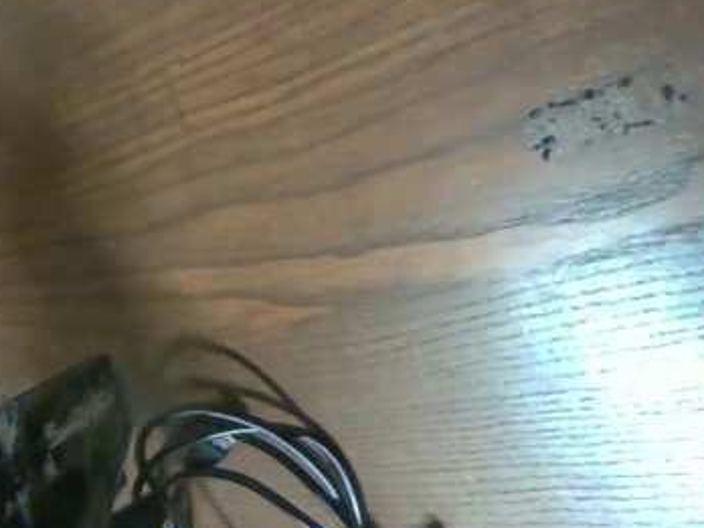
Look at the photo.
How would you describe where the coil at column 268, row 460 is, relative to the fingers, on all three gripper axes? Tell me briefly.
It needs 7.8 cm to the left, 17.7 cm down and 14.9 cm forward.
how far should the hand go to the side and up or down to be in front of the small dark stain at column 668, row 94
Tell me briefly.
6.6 cm to the right and 1.5 cm up.
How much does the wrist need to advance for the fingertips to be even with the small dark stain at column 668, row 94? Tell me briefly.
Something like 10.6 cm.
